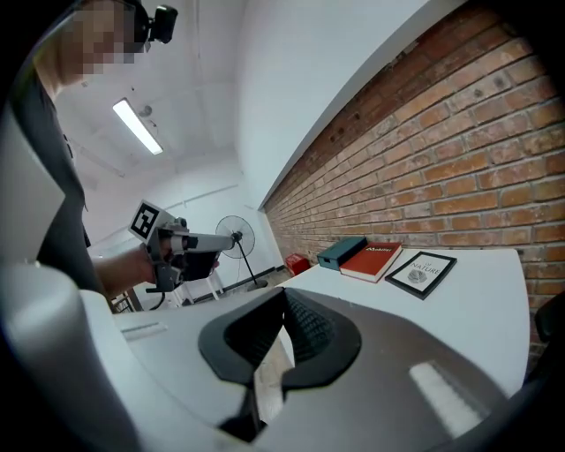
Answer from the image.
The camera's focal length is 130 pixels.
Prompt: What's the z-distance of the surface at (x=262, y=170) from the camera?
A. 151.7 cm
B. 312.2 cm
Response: A

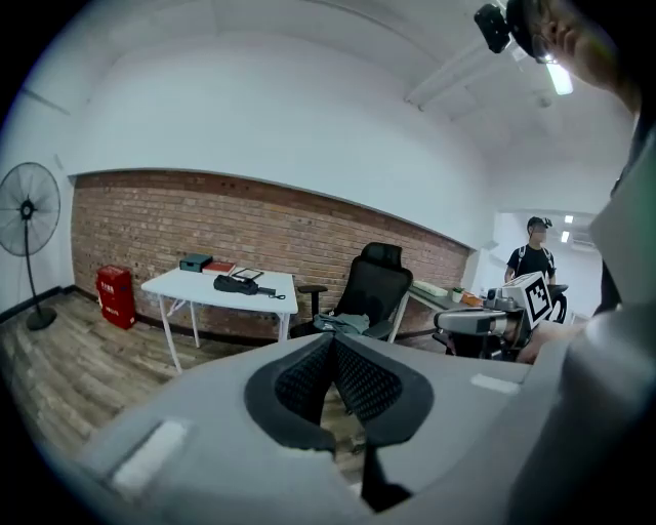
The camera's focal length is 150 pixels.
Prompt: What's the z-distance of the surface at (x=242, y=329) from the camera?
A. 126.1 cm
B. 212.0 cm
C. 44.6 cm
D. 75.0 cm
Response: A

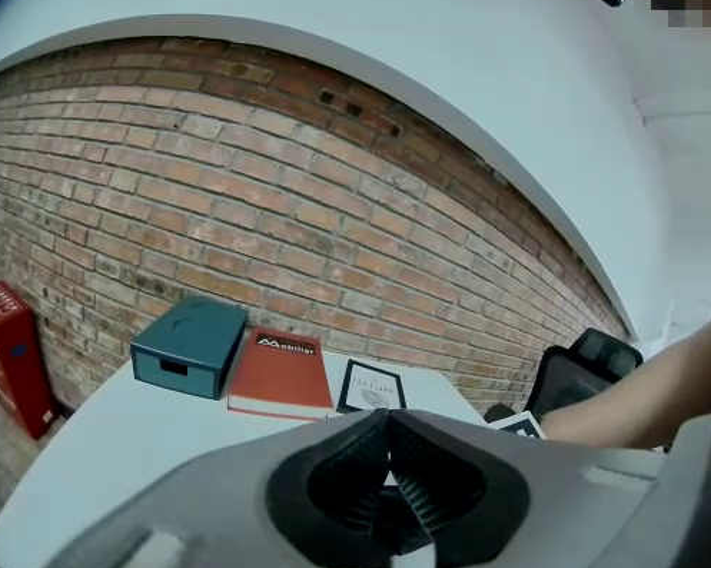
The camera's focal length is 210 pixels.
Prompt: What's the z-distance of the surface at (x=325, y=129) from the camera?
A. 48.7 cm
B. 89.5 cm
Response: A

